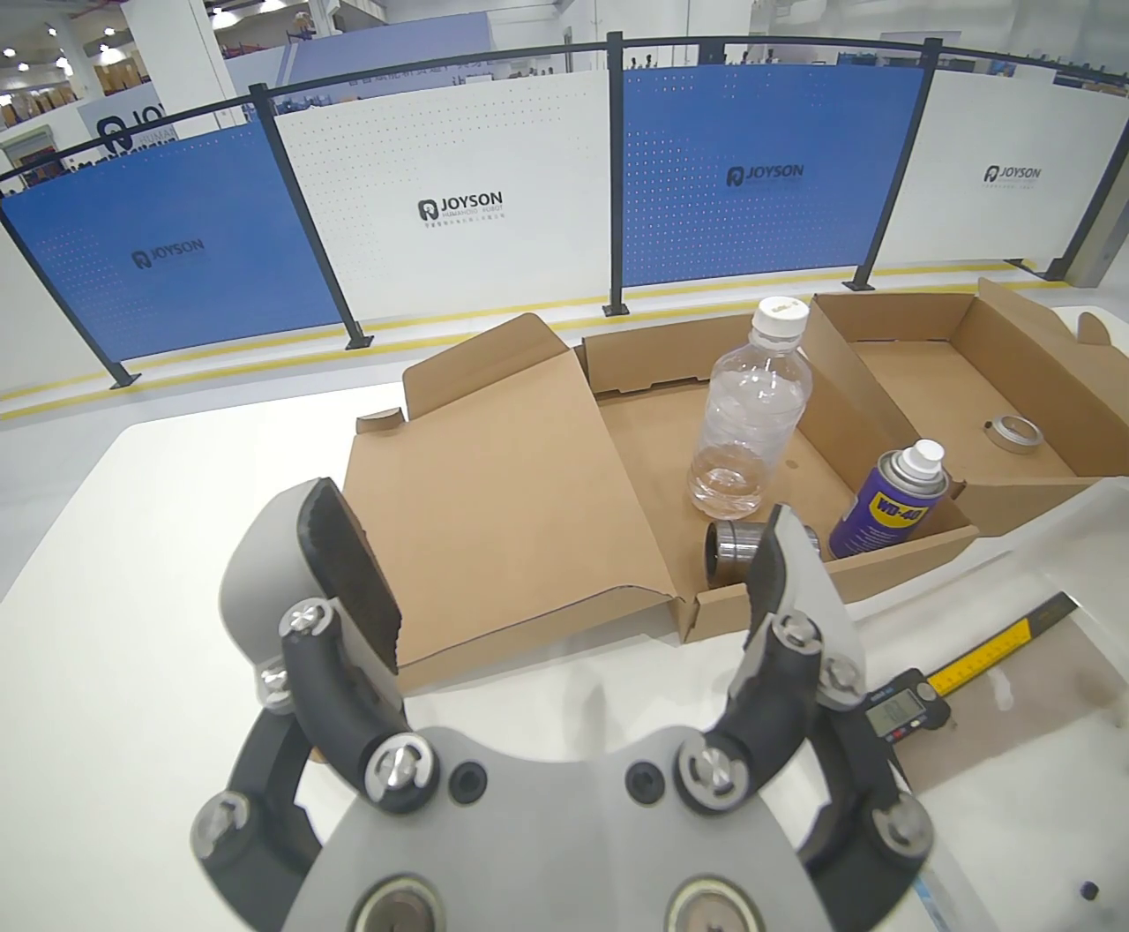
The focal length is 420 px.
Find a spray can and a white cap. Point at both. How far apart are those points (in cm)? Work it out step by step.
Spray can: pixel (907, 480), depth ≈ 26.3 cm
White cap: pixel (781, 319), depth ≈ 24.5 cm
Offset across the image ≈ 13.3 cm
Depth offset = 26.3 - 24.5 = 1.8 cm
Total distance = sqrt(offset across the image^2 + depth offset^2) = sqrt(13.3^2 + 1.8^2) = 13.4 cm
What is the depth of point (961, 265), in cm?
225.5
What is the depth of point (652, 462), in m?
0.42
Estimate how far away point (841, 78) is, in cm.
164.3
